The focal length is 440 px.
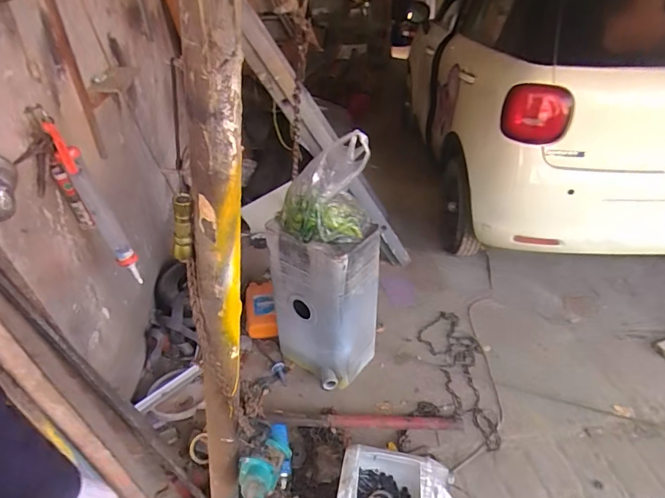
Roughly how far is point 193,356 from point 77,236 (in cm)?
73.5

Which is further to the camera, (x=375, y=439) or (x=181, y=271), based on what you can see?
(x=181, y=271)

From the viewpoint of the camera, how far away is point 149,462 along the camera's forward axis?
4.073 feet

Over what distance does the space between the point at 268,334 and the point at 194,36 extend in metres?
1.56

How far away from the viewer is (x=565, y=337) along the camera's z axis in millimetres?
1919

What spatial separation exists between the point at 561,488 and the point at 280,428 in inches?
36.34

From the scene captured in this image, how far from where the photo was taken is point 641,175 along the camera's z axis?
1686 mm

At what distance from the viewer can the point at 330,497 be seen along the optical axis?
4.560 feet

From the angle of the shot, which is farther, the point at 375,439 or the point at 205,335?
the point at 375,439

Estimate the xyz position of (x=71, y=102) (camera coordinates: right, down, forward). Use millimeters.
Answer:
(-896, -504, 1513)

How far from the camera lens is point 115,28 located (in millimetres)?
2298

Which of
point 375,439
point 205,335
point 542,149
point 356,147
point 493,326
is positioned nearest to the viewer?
point 205,335

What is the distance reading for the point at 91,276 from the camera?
4.841 ft

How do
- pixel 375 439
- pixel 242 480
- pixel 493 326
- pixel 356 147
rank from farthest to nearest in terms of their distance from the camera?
pixel 493 326 → pixel 375 439 → pixel 356 147 → pixel 242 480

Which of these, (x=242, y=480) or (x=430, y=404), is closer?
(x=242, y=480)

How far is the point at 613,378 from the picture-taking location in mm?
1735

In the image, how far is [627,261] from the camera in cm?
215.9

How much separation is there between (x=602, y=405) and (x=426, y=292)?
2.809ft

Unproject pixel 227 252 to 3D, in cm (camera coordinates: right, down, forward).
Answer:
(-17.4, 0.5, 72.9)

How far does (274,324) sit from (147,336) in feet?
1.82

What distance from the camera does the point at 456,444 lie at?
151.8 cm

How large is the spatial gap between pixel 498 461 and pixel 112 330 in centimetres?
141.0

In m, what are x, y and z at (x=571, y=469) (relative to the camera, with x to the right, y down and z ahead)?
(0.791, 0.728, 1.453)
